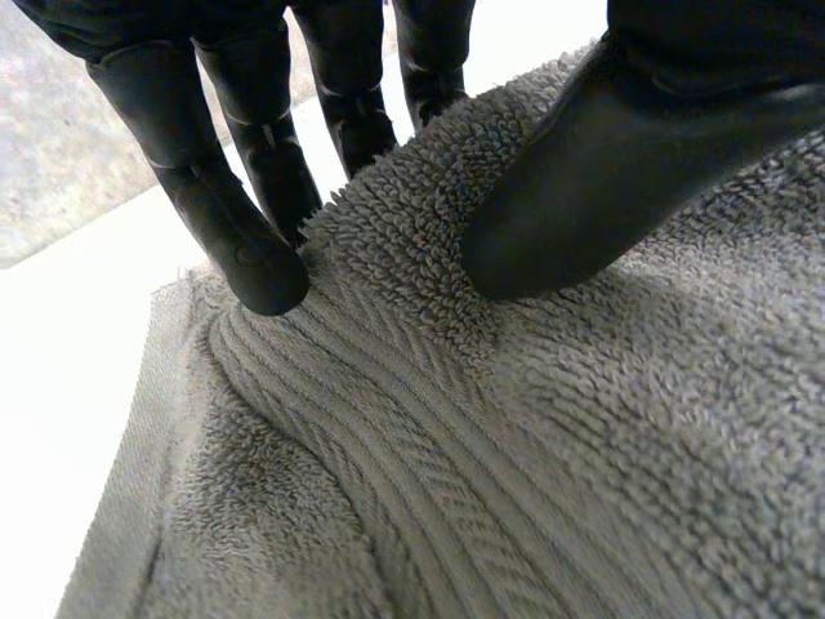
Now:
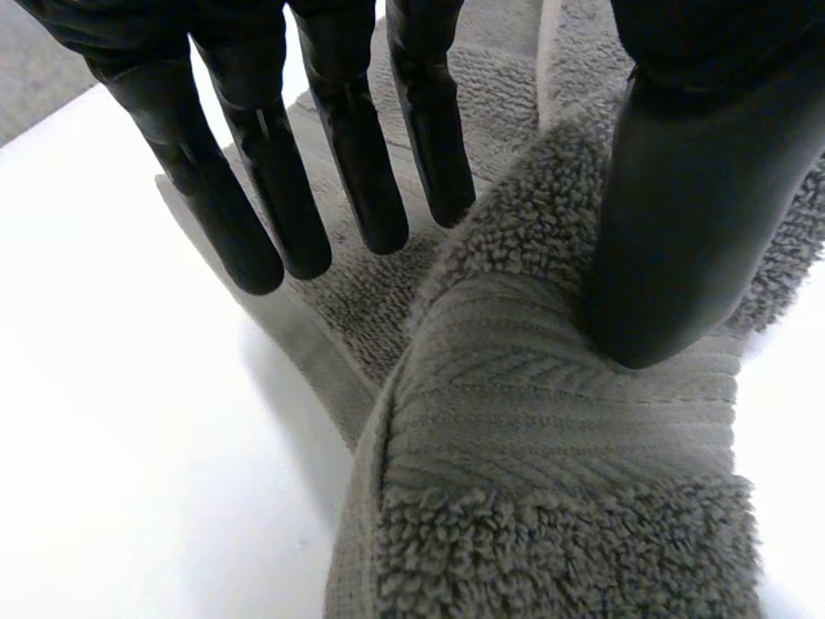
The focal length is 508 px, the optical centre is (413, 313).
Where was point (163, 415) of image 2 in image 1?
out of view
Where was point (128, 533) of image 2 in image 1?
out of view
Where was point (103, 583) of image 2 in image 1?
out of view
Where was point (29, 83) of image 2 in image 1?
out of view
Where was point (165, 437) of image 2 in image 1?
out of view
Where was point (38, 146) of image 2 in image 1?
out of view
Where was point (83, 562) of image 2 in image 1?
out of view
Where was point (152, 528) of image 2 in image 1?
out of view
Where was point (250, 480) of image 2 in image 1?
out of view
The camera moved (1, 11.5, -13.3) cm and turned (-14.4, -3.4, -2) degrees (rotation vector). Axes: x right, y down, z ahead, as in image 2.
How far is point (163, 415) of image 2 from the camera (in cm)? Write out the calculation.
In image 1: out of view, so can't triangulate
Depth by eye ~ 26.4 cm
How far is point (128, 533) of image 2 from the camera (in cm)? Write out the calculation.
In image 1: out of view, so can't triangulate
Depth by eye ~ 23.3 cm
